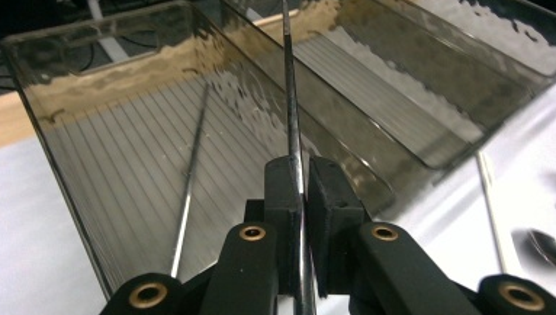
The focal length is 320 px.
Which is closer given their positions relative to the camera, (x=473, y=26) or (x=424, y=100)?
(x=424, y=100)

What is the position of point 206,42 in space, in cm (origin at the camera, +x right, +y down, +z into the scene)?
(-6.8, -11.0, 30.2)

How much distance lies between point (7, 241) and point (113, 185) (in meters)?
0.076

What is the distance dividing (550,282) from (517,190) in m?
0.086

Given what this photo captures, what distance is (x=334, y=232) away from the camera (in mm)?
77

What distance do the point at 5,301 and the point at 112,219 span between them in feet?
0.247

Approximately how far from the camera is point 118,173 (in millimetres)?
255

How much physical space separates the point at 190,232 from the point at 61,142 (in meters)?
0.144

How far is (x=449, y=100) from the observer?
0.329 m

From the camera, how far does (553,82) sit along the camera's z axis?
0.294 meters

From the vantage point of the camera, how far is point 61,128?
0.277 meters

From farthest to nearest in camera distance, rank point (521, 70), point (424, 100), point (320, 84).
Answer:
point (424, 100), point (521, 70), point (320, 84)

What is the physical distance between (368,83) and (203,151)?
0.212 m

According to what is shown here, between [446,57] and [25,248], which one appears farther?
[446,57]

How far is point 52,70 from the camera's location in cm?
26.5

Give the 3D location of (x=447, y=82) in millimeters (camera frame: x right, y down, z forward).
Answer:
(172, -77, 323)

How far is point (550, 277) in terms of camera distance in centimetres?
24.8

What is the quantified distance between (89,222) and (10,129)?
14.1cm

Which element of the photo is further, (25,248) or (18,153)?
(18,153)

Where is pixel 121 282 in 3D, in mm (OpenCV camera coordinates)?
(-104, 83, 204)

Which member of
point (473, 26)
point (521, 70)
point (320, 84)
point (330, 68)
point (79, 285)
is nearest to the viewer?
point (79, 285)

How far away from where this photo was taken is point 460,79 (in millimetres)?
310

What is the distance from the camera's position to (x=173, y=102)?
314mm
